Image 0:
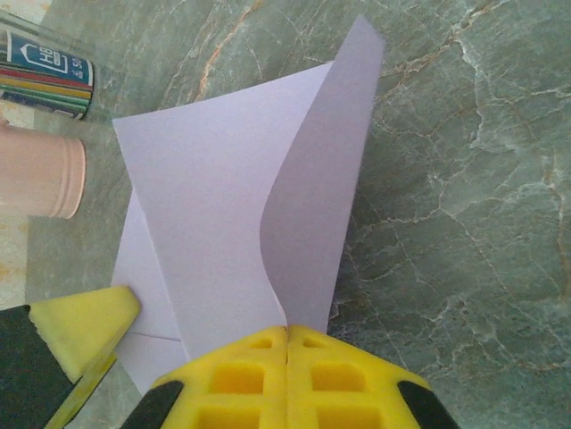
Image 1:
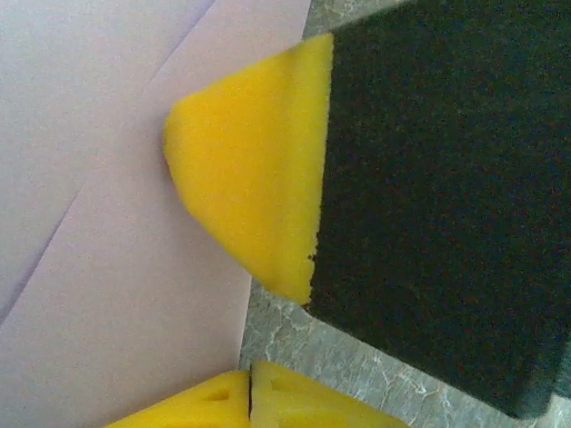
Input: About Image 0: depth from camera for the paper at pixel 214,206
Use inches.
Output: 4.6
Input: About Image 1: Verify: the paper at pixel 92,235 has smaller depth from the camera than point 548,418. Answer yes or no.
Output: Yes.
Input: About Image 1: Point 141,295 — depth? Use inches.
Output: 3.1
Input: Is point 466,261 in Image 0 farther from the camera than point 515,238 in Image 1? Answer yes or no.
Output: Yes.
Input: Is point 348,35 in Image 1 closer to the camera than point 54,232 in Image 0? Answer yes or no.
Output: Yes.
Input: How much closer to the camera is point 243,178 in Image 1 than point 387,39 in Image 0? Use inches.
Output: 3.1
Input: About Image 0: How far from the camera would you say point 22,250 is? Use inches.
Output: 22.1
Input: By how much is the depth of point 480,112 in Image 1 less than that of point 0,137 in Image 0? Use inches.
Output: 10.7
